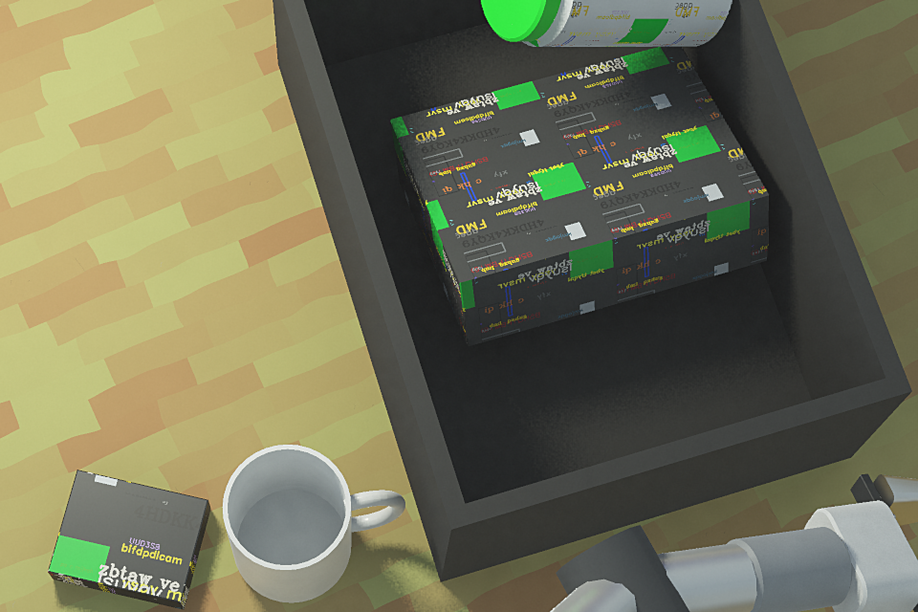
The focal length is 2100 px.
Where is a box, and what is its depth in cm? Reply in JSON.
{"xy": [579, 192], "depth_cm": 140.0}
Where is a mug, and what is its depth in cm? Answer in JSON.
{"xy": [296, 521], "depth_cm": 142.9}
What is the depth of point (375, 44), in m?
1.528
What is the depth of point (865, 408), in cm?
131.1
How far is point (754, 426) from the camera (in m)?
1.293
